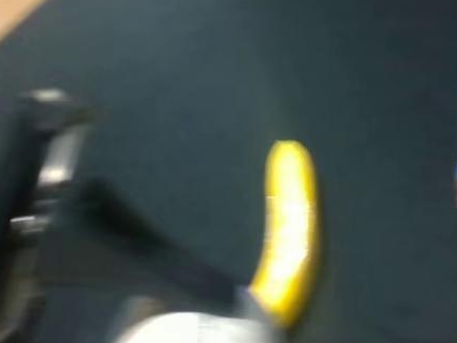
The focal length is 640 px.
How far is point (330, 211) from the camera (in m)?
0.494
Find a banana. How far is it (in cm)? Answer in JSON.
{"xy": [282, 282], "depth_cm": 46.6}
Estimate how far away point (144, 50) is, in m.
0.610
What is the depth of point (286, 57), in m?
0.563
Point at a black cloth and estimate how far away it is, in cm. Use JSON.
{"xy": [213, 43], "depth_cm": 59.0}
